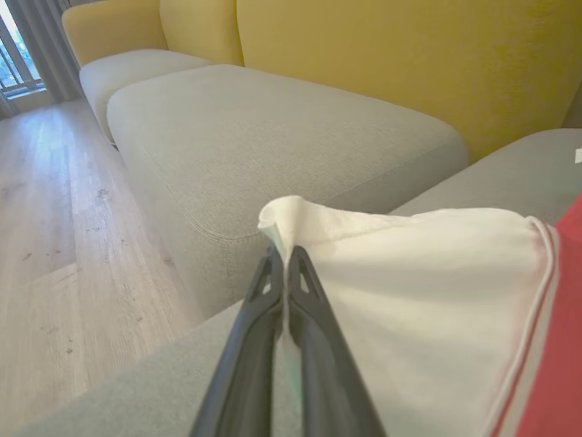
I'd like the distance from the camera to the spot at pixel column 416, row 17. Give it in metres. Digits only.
0.620

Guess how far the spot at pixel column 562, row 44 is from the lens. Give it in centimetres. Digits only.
51.4

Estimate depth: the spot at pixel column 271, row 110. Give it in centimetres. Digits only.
65.8

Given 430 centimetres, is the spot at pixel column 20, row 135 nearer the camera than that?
yes

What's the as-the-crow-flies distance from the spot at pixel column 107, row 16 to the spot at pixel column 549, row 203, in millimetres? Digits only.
2496

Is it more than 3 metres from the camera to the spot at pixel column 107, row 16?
no

